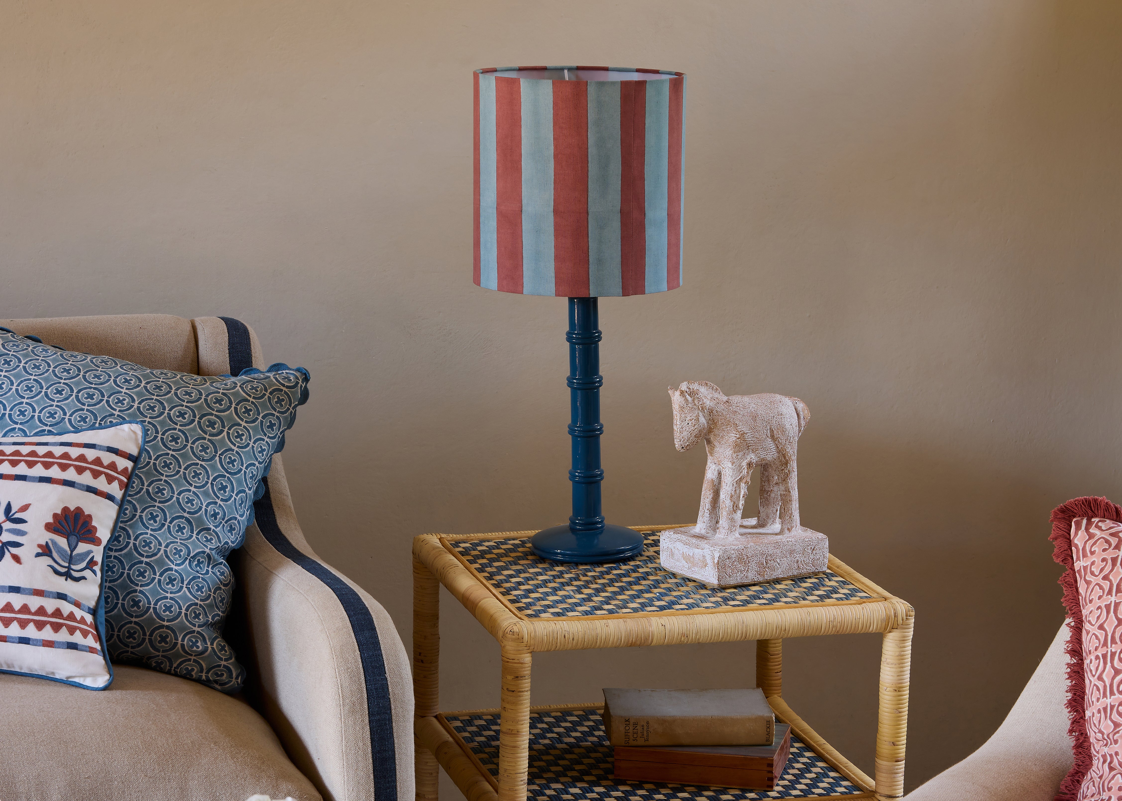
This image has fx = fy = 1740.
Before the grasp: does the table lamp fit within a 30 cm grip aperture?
Yes.
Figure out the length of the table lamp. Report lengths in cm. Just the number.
59
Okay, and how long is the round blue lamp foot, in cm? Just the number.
14
